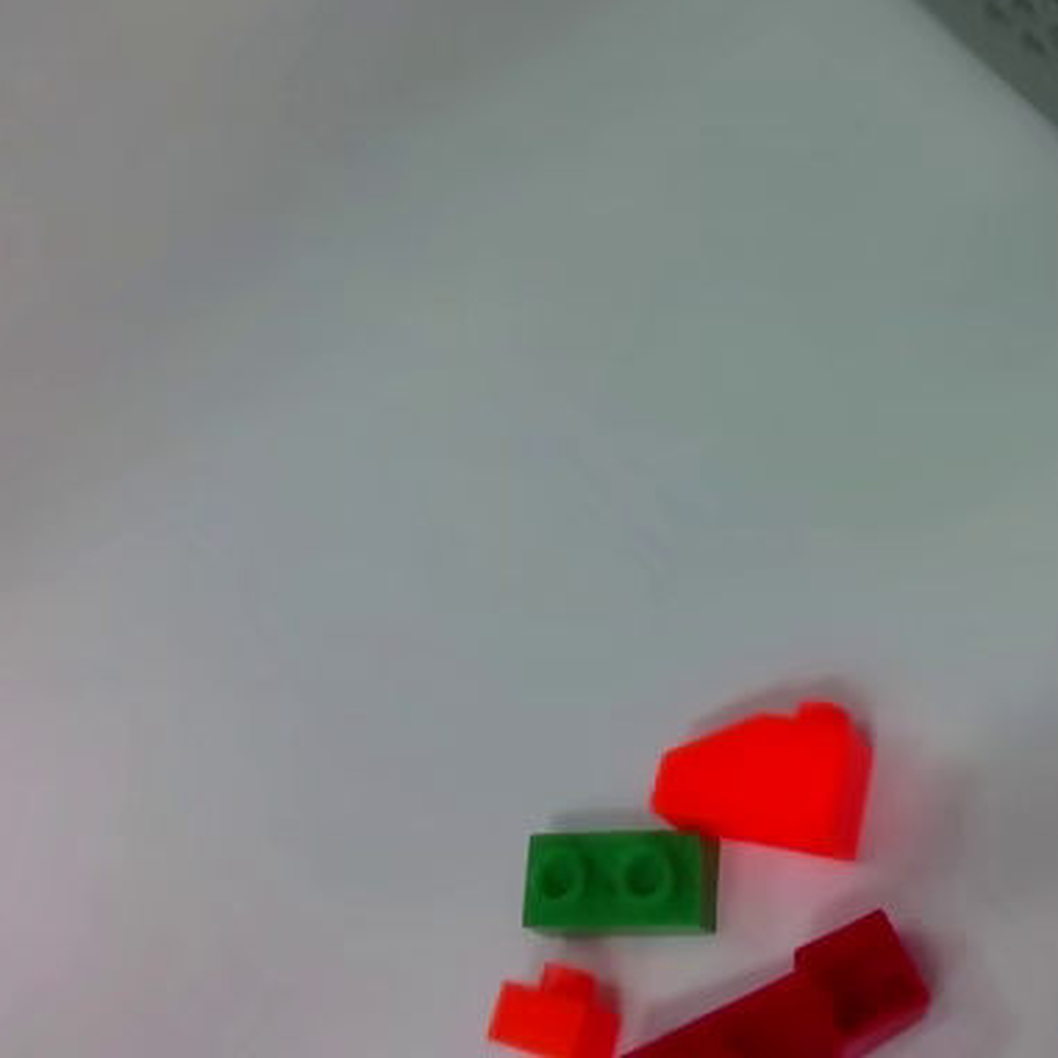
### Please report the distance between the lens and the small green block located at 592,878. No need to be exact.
28 cm

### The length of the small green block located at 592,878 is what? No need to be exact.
3 cm

